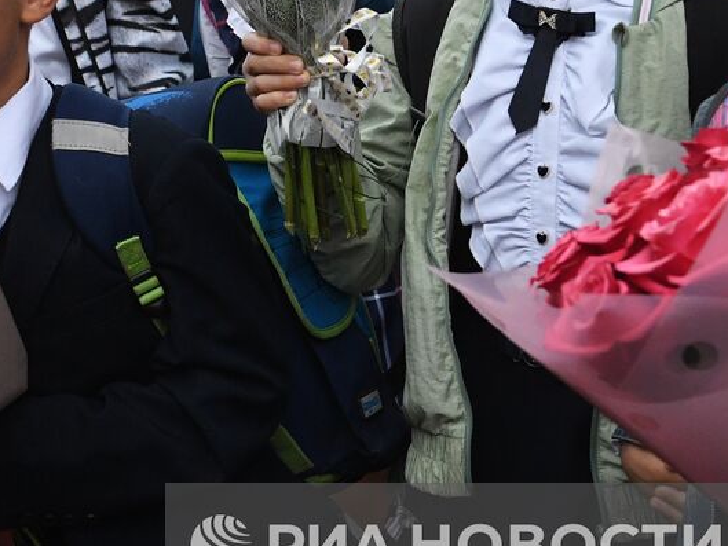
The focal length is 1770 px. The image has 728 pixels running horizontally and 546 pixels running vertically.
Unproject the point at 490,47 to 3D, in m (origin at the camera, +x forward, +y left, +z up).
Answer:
(2.79, -0.20, 0.35)

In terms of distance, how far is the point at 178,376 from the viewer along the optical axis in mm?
2513

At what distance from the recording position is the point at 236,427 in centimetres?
251

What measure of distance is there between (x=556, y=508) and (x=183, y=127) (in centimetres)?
87

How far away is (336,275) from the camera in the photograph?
9.16ft

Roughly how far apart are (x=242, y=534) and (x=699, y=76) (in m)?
0.98

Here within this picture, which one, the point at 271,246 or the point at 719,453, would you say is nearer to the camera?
the point at 719,453

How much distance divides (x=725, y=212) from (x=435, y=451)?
1011 millimetres

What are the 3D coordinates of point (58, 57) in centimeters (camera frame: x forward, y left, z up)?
(361, 63, 45)

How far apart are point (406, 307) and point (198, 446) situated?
47 centimetres

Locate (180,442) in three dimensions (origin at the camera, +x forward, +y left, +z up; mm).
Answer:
(2479, 255, -236)

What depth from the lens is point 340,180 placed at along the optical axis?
8.88 ft

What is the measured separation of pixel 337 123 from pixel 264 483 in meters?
0.57

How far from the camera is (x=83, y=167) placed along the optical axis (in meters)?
2.53

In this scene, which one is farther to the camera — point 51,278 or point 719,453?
point 51,278

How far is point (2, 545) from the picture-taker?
267 centimetres

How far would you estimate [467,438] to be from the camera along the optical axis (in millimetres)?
2753

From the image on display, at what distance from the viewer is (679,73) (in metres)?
2.70

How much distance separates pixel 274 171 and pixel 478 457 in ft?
1.77

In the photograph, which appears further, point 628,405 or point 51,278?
point 51,278

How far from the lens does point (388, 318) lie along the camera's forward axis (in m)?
3.21
